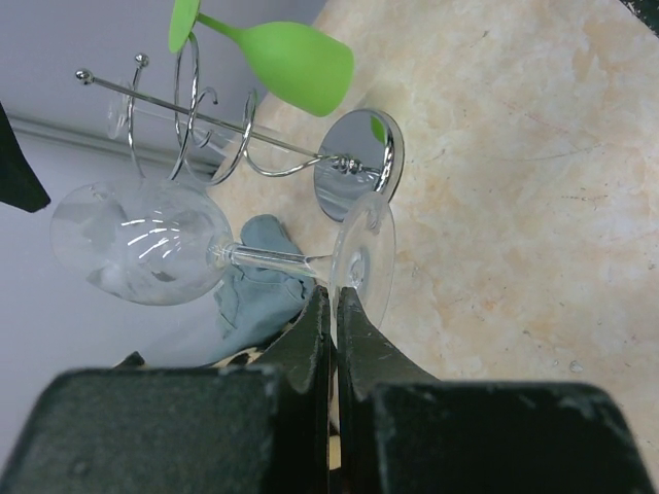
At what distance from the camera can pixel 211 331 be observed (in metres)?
0.745

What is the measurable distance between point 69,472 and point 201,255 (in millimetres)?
181

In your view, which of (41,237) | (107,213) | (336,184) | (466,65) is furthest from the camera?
(41,237)

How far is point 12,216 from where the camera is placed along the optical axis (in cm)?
64.7

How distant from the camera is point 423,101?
0.446 m

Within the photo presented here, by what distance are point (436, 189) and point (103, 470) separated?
41.8cm

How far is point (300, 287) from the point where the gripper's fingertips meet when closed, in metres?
0.382

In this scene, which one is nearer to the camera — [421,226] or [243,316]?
[421,226]

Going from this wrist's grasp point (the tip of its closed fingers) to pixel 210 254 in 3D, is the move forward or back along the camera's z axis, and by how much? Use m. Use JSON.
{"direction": "forward", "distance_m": 0.056}

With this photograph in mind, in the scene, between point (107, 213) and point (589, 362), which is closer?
point (107, 213)

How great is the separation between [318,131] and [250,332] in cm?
30.5

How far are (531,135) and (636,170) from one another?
0.287ft

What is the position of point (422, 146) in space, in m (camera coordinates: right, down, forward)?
(0.096, -0.111, 0.441)

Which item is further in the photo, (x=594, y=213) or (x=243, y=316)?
(x=243, y=316)

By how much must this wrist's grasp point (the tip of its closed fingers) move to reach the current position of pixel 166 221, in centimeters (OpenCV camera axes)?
(-8.5, -3.2, 5.0)

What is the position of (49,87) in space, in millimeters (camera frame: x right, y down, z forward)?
(-487, -273, 680)

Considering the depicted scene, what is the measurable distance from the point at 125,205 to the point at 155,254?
29 mm

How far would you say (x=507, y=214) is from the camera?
1.176 ft

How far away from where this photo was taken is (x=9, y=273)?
603mm

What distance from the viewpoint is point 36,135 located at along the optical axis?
0.727 metres

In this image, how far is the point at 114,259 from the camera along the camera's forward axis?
0.193 m

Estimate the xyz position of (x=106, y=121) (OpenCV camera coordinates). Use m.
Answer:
(-0.438, -0.241, 0.765)

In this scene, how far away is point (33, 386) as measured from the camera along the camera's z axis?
1.804 feet

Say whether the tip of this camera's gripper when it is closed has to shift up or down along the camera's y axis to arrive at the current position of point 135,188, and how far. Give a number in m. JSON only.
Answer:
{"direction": "up", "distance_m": 0.049}

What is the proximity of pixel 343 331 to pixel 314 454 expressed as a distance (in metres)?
0.043

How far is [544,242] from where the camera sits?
1.088 feet

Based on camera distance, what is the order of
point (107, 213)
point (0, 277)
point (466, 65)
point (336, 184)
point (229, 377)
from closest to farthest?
1. point (229, 377)
2. point (107, 213)
3. point (466, 65)
4. point (336, 184)
5. point (0, 277)
